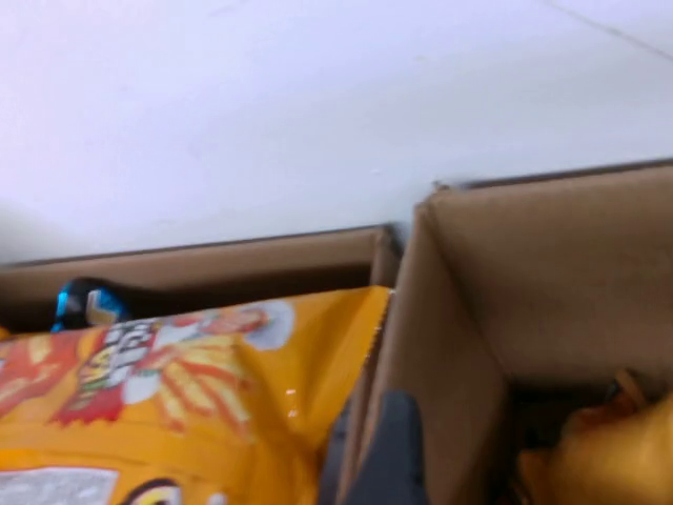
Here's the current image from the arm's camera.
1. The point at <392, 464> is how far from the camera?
approx. 8.8 cm
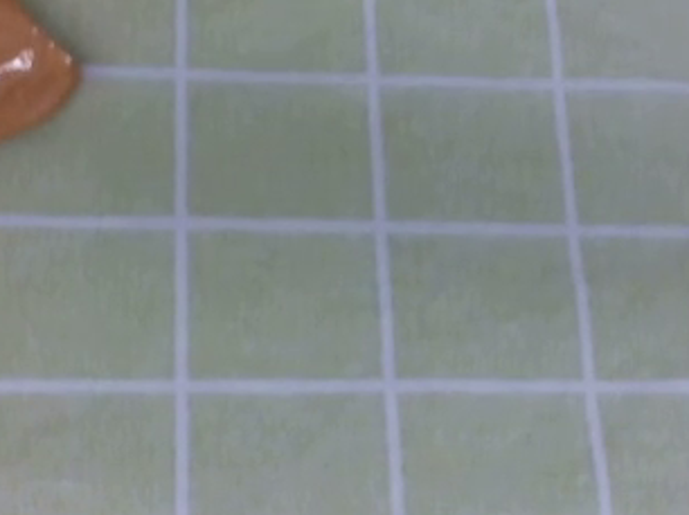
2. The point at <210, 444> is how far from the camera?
approx. 30.3 cm
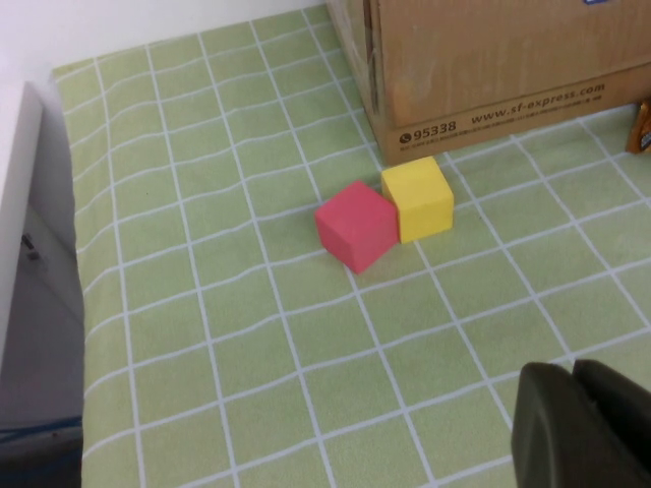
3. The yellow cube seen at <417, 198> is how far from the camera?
approx. 39.6 cm
